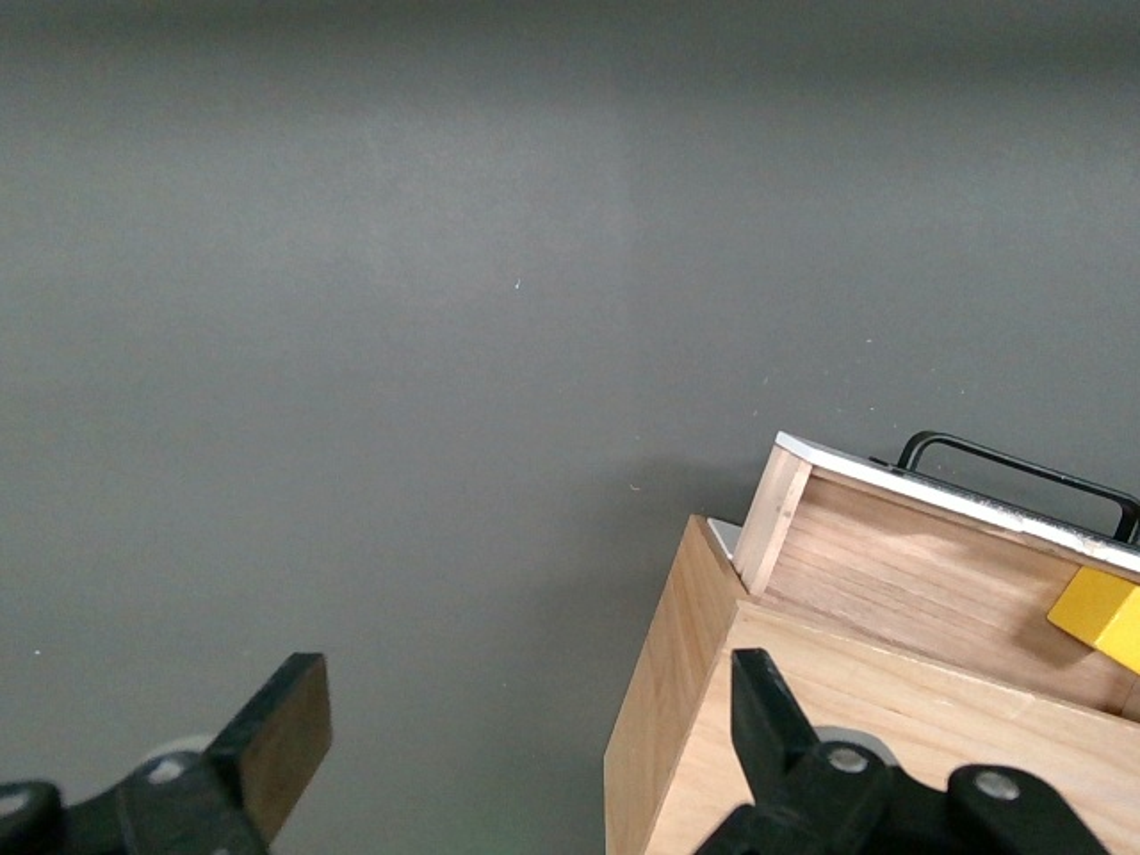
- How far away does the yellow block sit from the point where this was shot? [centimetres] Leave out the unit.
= 46.2
